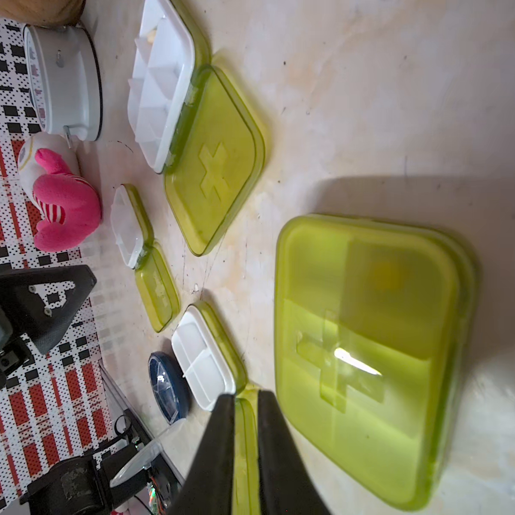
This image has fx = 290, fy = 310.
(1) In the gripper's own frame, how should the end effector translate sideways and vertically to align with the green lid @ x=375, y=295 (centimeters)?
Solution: right by 4.3cm, then up by 3.4cm
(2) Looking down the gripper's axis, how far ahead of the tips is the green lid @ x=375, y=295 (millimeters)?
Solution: approximately 17mm
